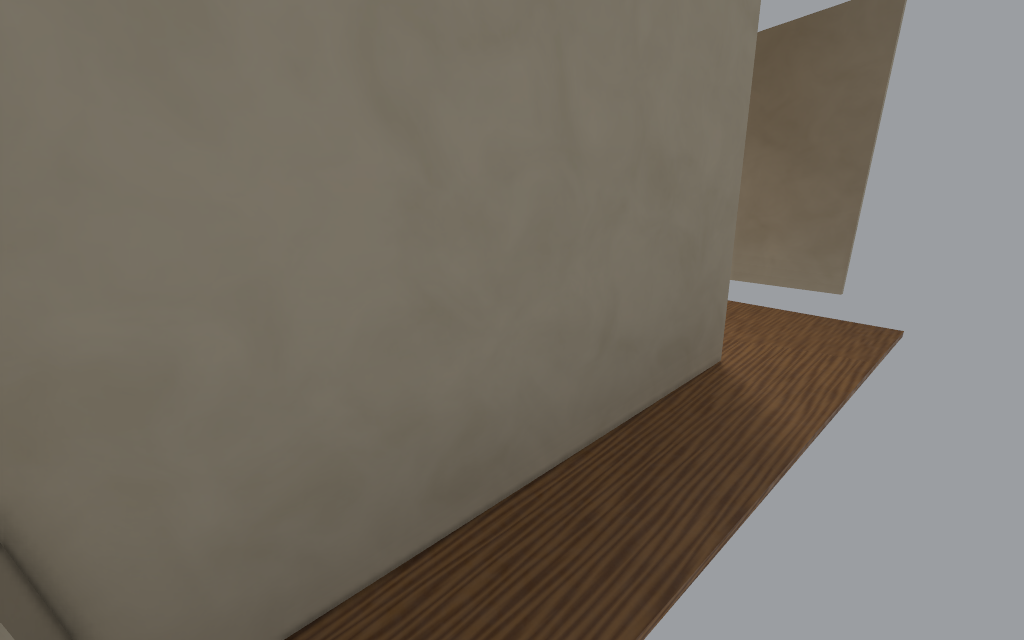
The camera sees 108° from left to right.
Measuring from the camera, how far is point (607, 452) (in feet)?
6.383

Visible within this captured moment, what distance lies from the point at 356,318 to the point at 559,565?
1158 mm

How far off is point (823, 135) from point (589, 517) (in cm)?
428.0

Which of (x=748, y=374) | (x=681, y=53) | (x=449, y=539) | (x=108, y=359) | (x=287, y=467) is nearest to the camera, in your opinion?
(x=108, y=359)

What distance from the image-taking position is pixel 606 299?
1828 millimetres

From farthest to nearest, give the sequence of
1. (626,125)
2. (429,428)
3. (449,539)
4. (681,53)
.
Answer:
(681,53), (626,125), (449,539), (429,428)

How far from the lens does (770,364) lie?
2.644m

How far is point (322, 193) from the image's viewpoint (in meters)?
1.017

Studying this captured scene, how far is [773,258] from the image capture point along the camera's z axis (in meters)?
4.244

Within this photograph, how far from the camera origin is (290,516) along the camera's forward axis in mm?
1161

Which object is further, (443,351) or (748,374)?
(748,374)

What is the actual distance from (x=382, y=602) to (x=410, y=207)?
4.494 ft

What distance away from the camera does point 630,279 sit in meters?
1.904

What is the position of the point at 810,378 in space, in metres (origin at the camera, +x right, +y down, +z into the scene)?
(1.943, 0.381, 2.431)

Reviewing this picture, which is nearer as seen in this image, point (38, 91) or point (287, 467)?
point (38, 91)

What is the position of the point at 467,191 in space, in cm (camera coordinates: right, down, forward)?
(-15.1, -43.6, 126.7)

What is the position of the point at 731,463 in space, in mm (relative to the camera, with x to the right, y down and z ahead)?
(1056, 691, 1798)

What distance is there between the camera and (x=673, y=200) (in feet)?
6.463

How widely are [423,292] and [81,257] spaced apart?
2.522 ft

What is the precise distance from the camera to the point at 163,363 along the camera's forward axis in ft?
2.954

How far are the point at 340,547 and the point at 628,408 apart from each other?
61.59 inches

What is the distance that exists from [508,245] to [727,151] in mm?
1634

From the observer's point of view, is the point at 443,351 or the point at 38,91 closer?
the point at 38,91
